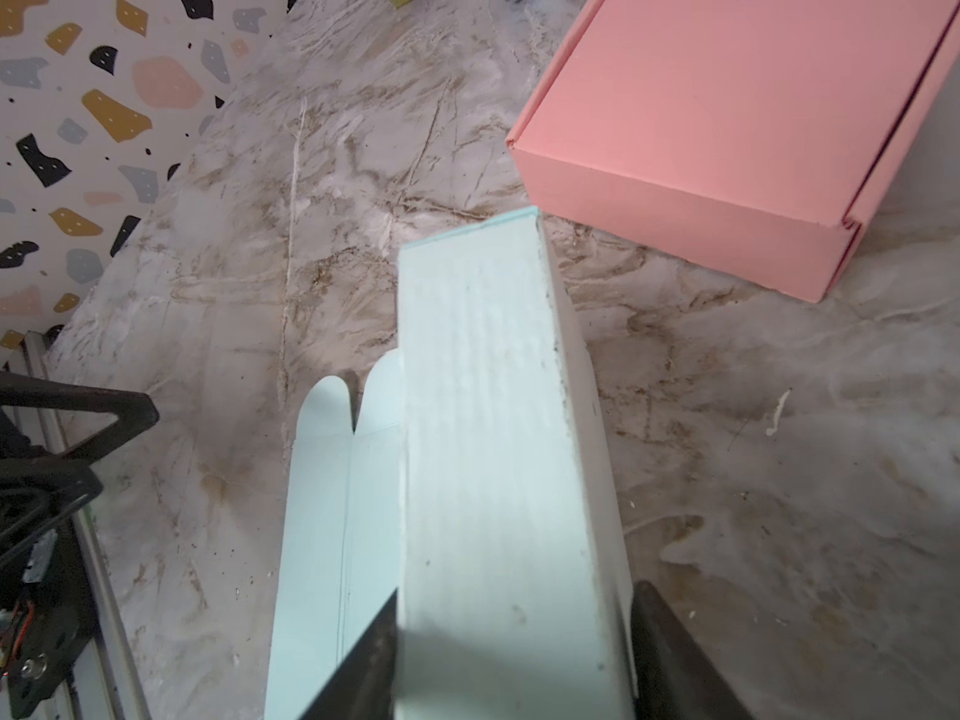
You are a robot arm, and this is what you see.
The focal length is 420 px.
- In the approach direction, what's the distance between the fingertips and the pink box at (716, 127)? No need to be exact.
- 0.12 m
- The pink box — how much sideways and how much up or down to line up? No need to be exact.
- 0.08 m to the right; 0.09 m up
